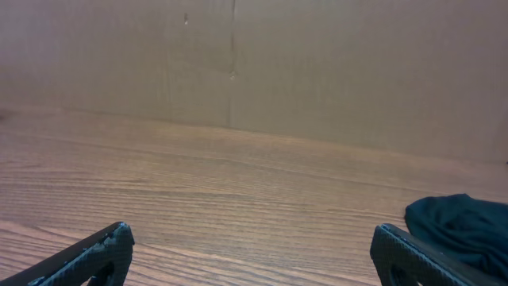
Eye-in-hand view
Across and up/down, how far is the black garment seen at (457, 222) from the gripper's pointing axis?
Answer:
Right: 28.9 cm, down: 18.2 cm.
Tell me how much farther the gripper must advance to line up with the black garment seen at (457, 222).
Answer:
21.0 cm.
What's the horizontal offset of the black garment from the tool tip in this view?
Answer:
Right: 28.9 cm.
